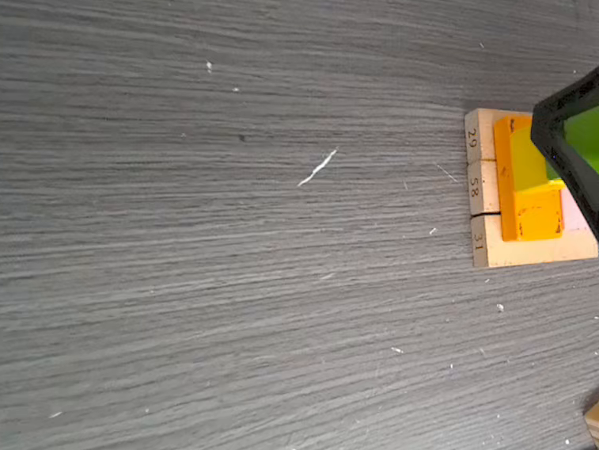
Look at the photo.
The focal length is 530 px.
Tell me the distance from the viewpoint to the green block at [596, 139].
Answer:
0.185 metres
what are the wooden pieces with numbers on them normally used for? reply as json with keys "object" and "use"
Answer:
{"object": "numbered wooden blocks", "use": "stacking and building in play or games"}
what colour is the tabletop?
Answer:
the tabletop is dark grey.
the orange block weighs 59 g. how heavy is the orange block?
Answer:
59 g
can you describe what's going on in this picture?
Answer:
a few pale wooden blocks with numbers on them sit at the right of a dark grey wood-grain surface, with orange, yellow, green and pink pieces on or around them. part of a black gripper reaches in from the right edge. the rest of the surface is mostly empty, apart from some white scratches and specks.
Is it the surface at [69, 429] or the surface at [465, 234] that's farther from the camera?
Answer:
the surface at [465, 234]
